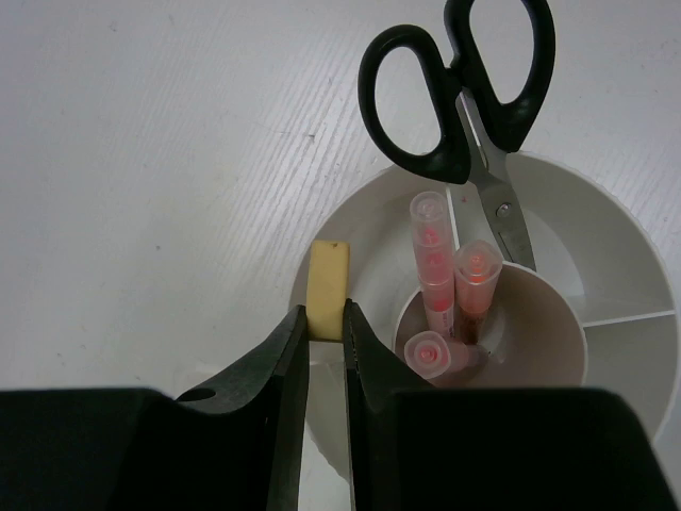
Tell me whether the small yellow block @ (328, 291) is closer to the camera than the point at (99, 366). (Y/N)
Y.
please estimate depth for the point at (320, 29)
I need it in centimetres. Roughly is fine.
Around 27 centimetres.
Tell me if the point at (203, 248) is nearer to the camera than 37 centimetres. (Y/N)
Y.
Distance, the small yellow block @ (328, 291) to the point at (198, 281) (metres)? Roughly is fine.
Around 0.16 metres.
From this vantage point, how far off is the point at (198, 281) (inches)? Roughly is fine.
Around 11 inches.
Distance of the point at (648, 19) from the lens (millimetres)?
Around 241 millimetres.
